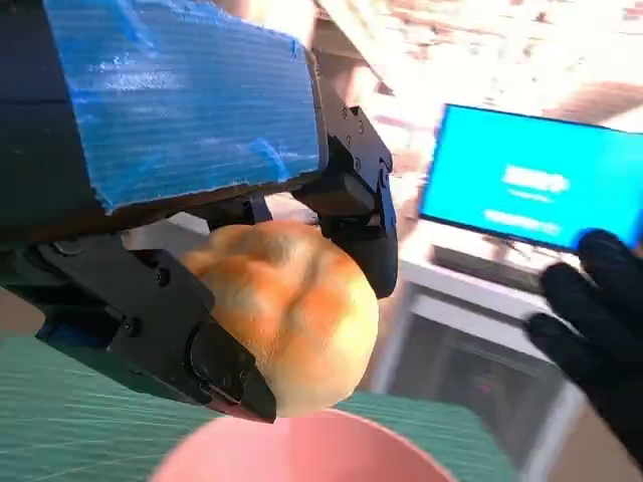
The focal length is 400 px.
more remote of the surface at (574, 179) and the surface at (220, 466) - The surface at (574, 179)
more remote of the surface at (102, 387) and the surface at (470, 141) - The surface at (470, 141)
lens-to-surface at (435, 189) distance - 120 cm
